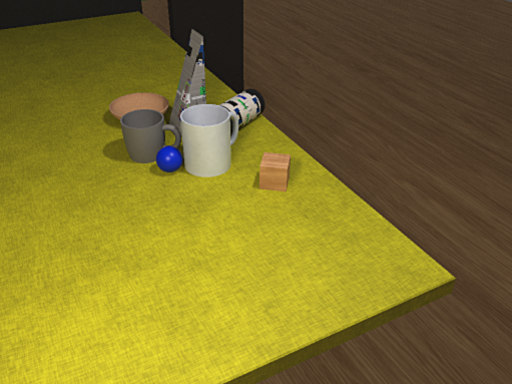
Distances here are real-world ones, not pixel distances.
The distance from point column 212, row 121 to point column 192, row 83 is 0.09 meters.
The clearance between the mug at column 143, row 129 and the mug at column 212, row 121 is 0.01 meters.
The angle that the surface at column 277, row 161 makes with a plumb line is 90 deg.
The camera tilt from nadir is 55 deg.
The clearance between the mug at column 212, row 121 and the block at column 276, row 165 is 0.06 meters.
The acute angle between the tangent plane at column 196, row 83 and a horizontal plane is 89 deg.
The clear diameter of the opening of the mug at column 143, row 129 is 0.07 meters.
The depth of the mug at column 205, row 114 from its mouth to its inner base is 0.09 meters.
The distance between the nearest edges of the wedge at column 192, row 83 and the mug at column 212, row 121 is 0.07 meters.
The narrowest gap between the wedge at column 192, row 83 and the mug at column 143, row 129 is 0.04 meters.
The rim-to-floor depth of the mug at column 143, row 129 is 0.06 meters.
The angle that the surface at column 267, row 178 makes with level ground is 90 deg.
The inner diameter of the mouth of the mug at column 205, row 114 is 0.07 meters.
